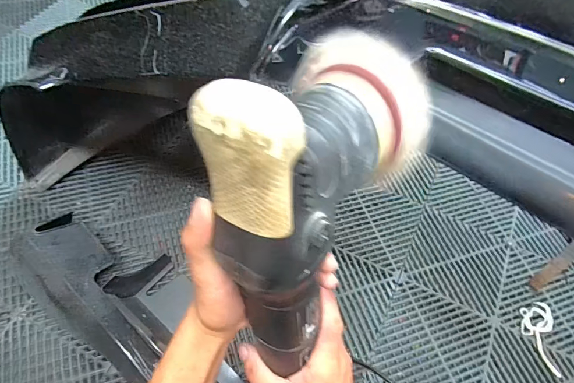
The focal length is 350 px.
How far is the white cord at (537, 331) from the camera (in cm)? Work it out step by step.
Edge pixels: (544, 302), (556, 378)
Physical size ~ 15.1 cm
Apparent size = sqrt((556 - 544)**2 + (378 - 302)**2) = 77 px
Depth = focal length * physical size / apparent size = 350 * 15.1 / 77 = 68.6 cm
